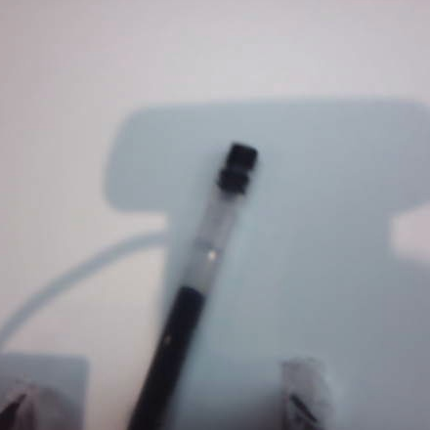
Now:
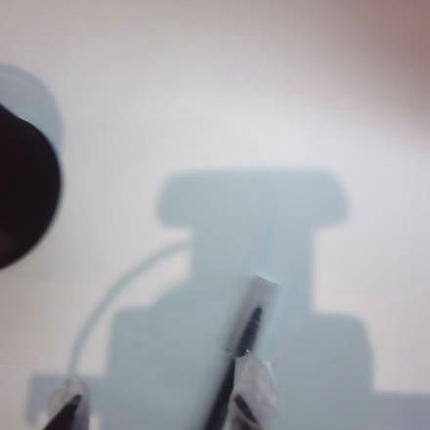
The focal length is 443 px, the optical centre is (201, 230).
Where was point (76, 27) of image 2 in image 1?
out of view
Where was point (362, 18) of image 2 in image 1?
out of view
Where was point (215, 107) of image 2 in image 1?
out of view
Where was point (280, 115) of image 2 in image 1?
out of view
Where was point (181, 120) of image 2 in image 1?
out of view
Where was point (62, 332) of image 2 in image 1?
out of view
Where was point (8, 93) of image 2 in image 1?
out of view
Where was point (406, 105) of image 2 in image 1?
out of view
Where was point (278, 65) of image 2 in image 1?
out of view
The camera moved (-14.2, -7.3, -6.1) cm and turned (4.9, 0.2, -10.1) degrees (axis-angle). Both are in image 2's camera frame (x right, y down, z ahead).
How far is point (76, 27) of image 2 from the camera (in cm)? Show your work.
In image 1: out of view, so can't triangulate
Estimated depth ≈ 23.7 cm
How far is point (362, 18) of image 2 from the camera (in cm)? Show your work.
In image 1: out of view, so can't triangulate
Estimated depth ≈ 21.4 cm
